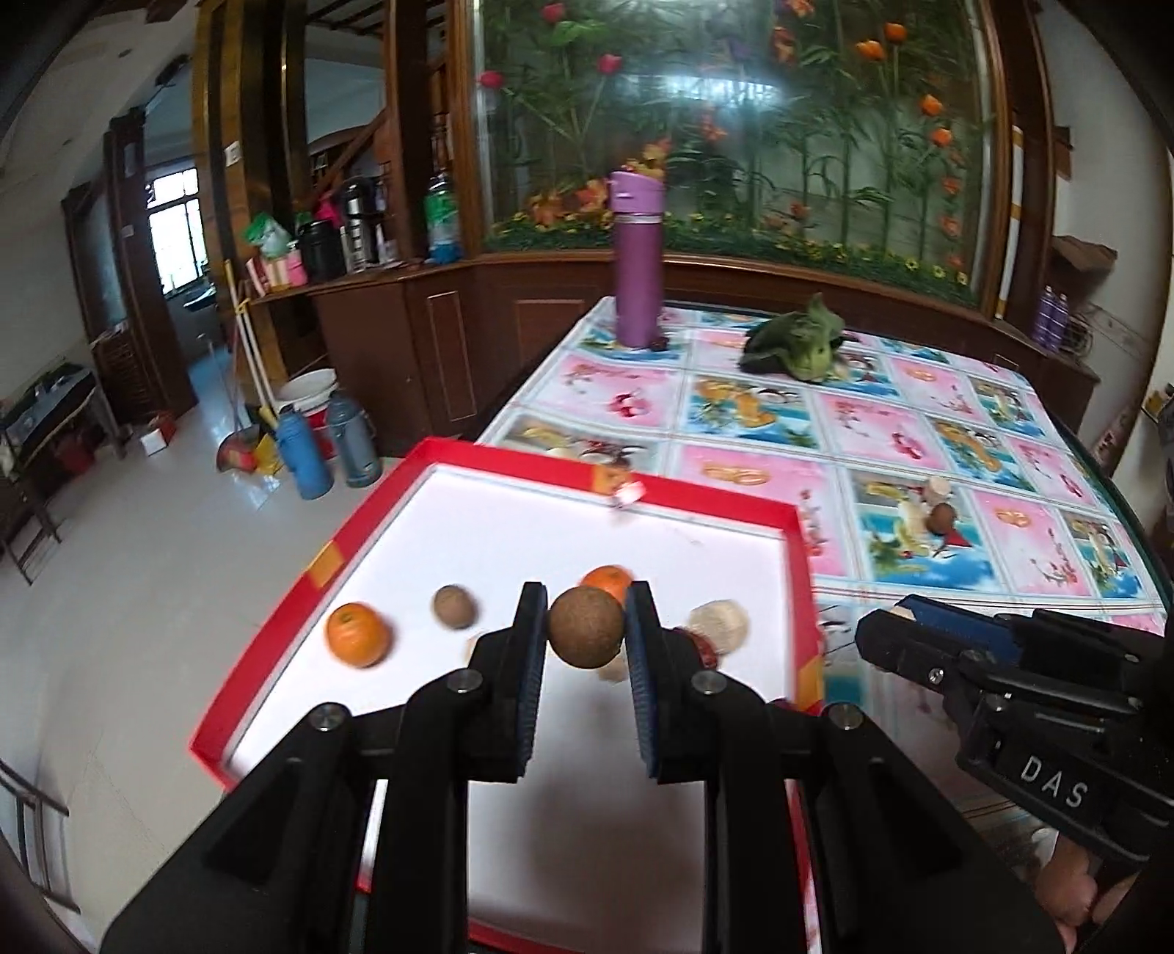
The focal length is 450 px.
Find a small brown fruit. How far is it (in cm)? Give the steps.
Location: (453, 606)
Edges: (431, 607), (478, 607)
Span in pixels = 478 - 431 = 47 px
Physical span ≈ 2.3 cm
Distance from the camera = focal length × physical span / span in pixels = 450 × 2.3 / 47 = 22.0 cm
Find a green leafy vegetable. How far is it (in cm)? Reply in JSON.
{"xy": [797, 346], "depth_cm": 43.3}
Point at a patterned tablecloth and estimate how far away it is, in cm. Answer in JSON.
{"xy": [918, 412], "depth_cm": 40.7}
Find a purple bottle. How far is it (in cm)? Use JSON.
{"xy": [637, 257], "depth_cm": 46.9}
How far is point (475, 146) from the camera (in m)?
1.071
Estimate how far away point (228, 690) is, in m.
0.146
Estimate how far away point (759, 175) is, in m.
1.012
